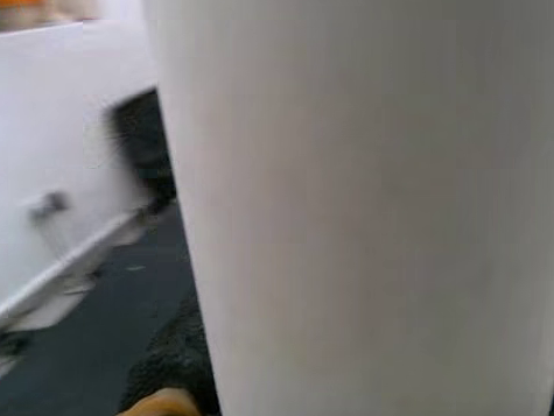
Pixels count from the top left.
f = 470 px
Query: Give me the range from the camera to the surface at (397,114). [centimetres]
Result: Roughly 4.0 cm.
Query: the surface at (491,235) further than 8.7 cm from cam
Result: No.
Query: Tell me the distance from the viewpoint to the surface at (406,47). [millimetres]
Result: Roughly 38 mm from the viewpoint.
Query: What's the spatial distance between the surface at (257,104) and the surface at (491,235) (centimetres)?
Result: It comes to 2.6 cm.
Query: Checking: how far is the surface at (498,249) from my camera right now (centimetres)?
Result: I'd say 4.5 cm.
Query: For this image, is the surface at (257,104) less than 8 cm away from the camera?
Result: Yes.
